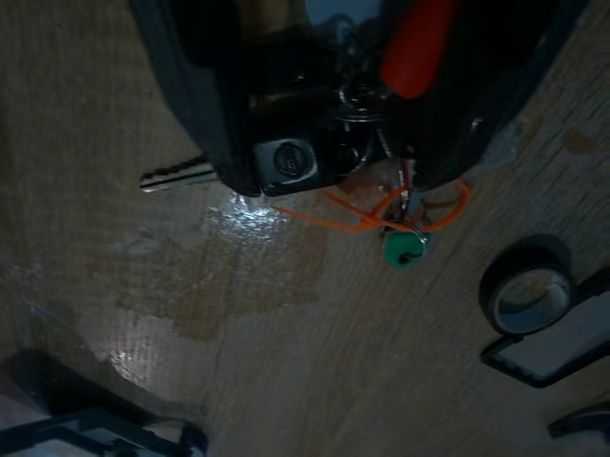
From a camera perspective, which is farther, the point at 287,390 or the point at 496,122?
the point at 287,390

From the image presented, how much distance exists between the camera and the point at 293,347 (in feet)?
0.694

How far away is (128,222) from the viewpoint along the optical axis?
15.4 cm

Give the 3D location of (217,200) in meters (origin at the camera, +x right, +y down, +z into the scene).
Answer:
(-0.035, -0.013, 0.150)

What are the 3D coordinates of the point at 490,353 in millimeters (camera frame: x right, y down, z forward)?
(108, 70, 220)

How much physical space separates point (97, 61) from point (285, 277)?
11.1 centimetres

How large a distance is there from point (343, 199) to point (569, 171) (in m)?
0.092

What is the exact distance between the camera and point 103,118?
128mm

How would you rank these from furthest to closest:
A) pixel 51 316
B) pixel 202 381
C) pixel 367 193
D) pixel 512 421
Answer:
pixel 512 421, pixel 202 381, pixel 51 316, pixel 367 193

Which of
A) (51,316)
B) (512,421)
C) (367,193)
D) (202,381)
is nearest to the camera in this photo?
(367,193)

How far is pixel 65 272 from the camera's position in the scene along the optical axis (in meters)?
0.168

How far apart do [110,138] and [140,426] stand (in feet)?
0.690

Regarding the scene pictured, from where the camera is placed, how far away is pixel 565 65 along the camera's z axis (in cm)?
12.6

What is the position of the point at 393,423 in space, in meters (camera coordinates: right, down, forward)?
(0.063, 0.137, 0.273)

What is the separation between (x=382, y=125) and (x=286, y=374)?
16.5cm

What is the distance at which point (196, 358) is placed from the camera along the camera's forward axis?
21.2 centimetres

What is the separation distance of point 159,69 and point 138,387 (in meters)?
0.214

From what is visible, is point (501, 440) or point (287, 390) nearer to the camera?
point (287, 390)

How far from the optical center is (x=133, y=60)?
11.7cm

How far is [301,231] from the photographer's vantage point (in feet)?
0.533

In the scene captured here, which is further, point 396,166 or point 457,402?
point 457,402

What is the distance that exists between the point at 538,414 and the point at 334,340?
7.34 inches

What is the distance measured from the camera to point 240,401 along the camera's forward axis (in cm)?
24.3
